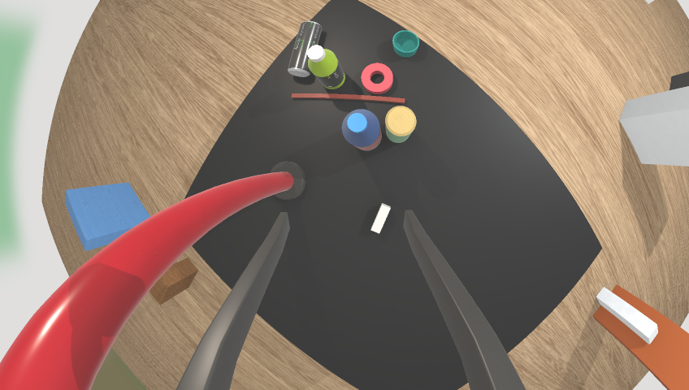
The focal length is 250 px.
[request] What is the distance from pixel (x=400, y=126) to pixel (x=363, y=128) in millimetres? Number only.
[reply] 73
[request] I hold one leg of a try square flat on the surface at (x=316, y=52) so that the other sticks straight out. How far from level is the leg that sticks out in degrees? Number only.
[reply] 90
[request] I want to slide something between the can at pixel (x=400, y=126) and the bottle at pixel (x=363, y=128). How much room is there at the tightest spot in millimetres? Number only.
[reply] 10
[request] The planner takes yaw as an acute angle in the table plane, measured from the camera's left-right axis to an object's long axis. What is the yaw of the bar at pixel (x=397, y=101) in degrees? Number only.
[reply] 5
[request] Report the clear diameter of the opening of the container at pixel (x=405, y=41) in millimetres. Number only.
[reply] 54
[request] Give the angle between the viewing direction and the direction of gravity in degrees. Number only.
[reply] 12
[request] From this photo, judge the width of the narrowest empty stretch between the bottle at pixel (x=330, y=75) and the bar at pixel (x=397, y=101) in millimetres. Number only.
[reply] 14
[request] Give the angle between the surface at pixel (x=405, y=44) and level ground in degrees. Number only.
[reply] 0
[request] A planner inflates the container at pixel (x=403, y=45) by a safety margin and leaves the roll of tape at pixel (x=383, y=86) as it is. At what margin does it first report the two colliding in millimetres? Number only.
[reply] 44
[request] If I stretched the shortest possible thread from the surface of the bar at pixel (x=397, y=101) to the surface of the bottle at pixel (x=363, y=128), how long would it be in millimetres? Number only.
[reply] 48
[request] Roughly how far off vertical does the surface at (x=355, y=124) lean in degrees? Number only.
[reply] 90
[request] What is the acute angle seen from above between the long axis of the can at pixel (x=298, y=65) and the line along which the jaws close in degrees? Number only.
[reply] 77
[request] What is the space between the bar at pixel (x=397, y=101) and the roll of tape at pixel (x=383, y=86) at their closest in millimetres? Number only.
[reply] 7
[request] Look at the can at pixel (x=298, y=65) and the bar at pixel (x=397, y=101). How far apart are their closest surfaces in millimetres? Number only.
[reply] 42
